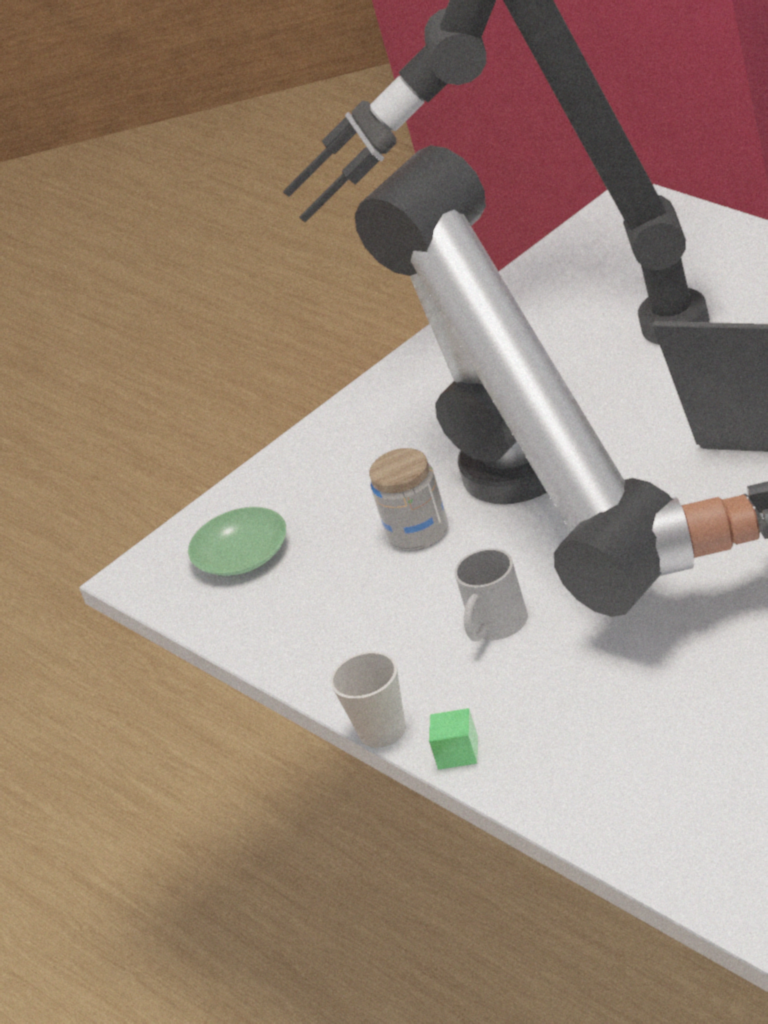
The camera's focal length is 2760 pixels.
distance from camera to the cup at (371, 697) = 9.7 feet
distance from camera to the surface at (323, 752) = 13.4 feet
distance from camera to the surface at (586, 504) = 9.8 feet
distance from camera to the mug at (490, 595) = 10.1 feet
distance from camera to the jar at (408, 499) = 10.6 feet
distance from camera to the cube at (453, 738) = 9.7 feet
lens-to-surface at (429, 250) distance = 10.2 feet
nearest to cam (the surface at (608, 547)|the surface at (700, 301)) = the surface at (608, 547)
